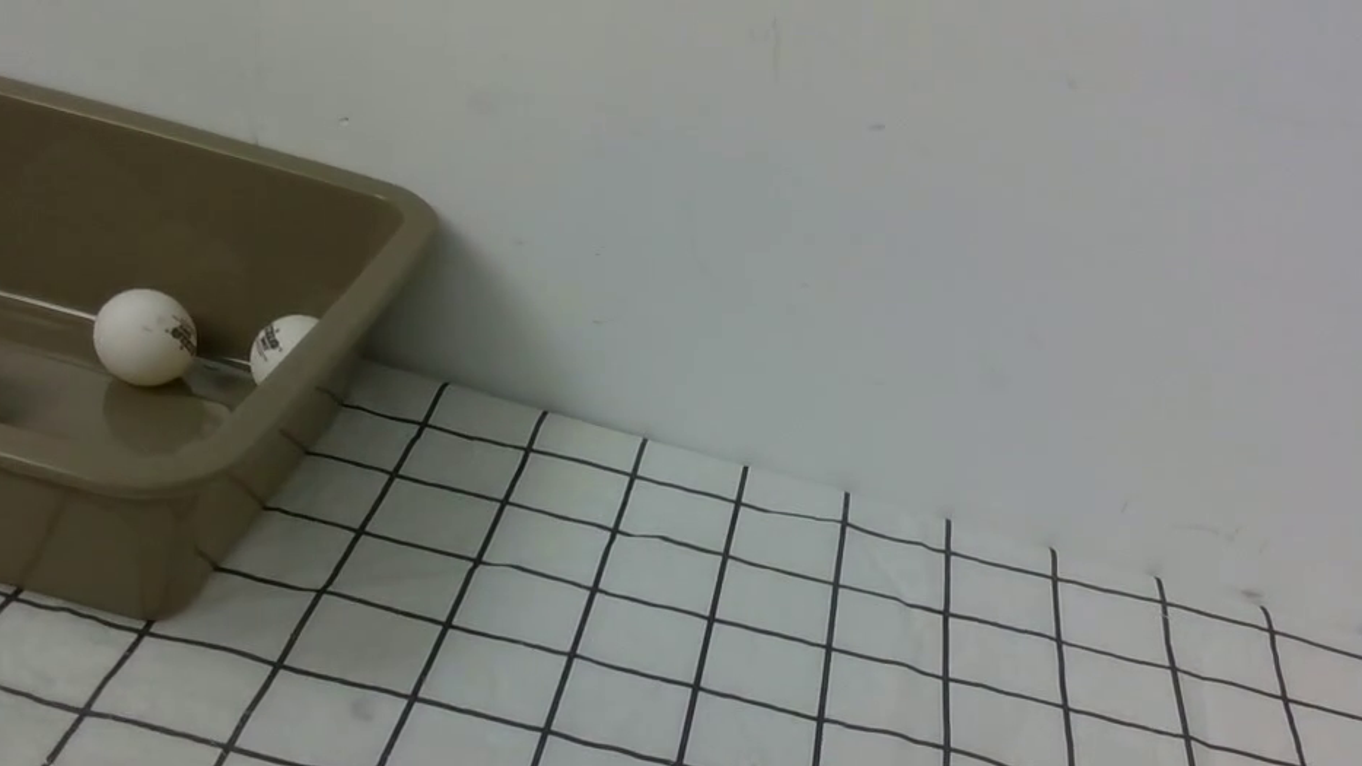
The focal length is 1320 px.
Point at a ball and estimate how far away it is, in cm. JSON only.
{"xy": [143, 326], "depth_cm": 53.7}
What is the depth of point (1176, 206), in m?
0.498
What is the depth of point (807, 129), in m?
0.506
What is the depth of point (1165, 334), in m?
0.529
